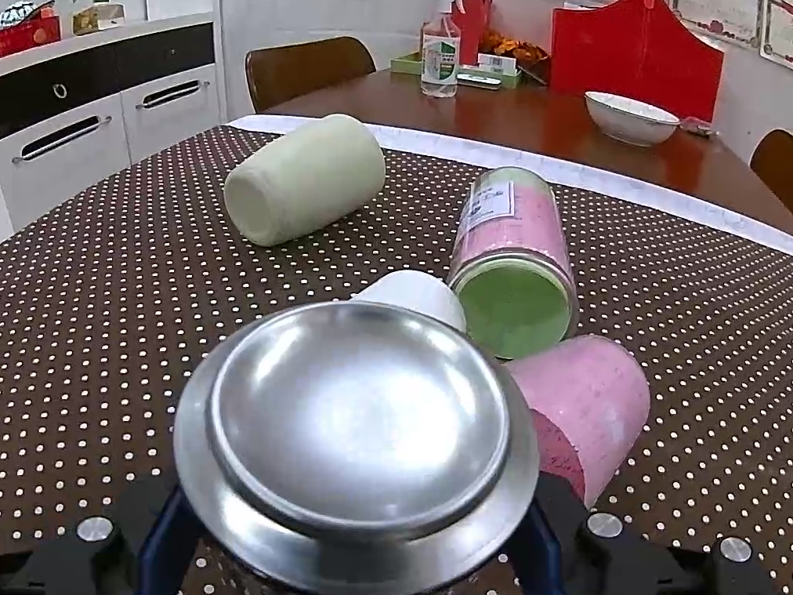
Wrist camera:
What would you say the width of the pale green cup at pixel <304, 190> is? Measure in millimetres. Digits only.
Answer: 72
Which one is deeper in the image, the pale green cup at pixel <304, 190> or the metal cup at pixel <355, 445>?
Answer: pale green cup
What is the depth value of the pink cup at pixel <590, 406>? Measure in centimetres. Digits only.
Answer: 14.7
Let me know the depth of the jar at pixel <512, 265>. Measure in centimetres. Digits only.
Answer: 21.0
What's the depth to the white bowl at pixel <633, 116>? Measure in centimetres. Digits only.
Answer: 58.5
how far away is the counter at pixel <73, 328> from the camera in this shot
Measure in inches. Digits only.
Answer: 10.4
